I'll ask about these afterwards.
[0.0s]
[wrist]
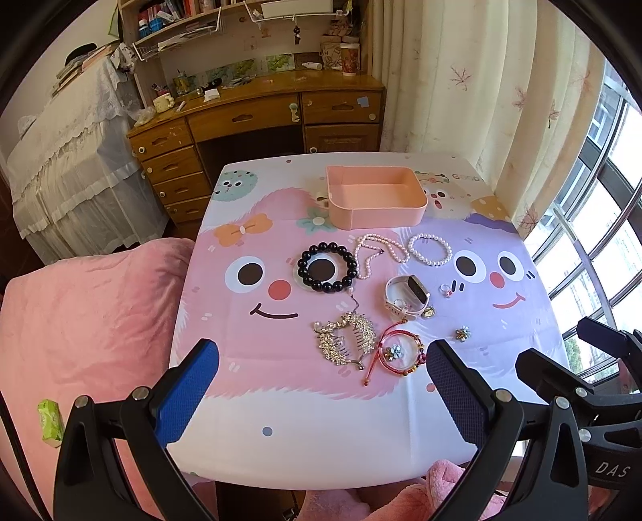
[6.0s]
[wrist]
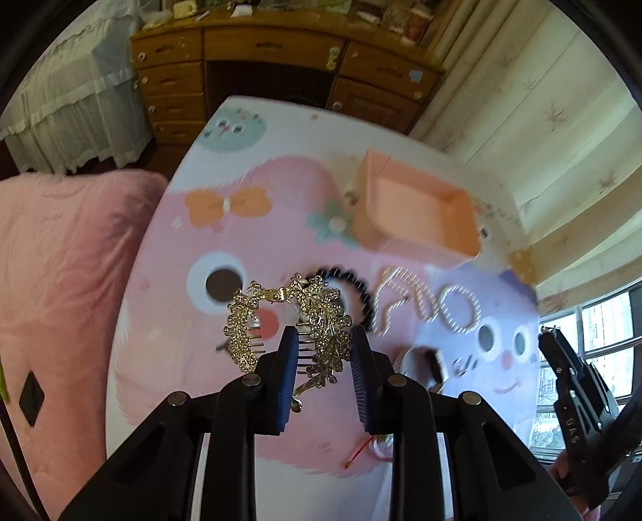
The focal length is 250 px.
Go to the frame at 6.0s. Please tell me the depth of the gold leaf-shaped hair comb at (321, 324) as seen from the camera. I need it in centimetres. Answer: 12.2 centimeters
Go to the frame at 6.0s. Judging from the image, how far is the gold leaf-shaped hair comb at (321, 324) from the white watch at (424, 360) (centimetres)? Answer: 21.5 centimeters
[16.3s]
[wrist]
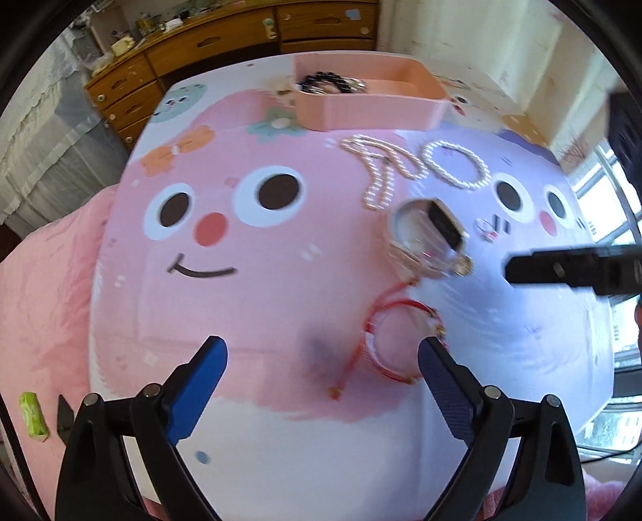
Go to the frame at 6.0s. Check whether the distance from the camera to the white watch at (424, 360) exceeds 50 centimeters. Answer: no
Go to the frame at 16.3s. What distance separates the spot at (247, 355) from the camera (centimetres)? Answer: 16.9 centimeters
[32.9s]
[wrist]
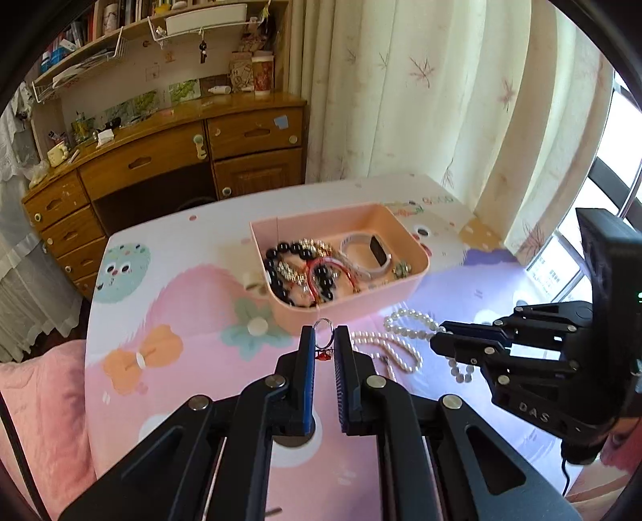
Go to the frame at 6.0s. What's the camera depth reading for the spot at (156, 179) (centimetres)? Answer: 46.4 centimeters
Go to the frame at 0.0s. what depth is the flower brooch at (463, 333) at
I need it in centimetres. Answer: 30.1 centimeters
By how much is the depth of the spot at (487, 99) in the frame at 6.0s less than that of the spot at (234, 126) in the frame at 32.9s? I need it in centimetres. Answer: 27.5 centimeters
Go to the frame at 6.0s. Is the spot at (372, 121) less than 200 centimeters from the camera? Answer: yes
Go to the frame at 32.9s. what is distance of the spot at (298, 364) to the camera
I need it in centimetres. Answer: 8.3 centimeters
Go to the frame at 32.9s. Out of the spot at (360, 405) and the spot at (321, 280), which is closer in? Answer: the spot at (360, 405)
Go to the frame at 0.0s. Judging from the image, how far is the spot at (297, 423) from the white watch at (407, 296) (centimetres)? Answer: 22.9 centimeters
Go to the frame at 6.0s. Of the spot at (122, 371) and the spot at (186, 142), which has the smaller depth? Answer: the spot at (122, 371)
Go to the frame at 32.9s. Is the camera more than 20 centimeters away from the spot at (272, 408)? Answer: no
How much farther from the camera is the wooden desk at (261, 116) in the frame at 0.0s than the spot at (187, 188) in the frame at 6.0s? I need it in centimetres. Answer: 56.3 centimeters
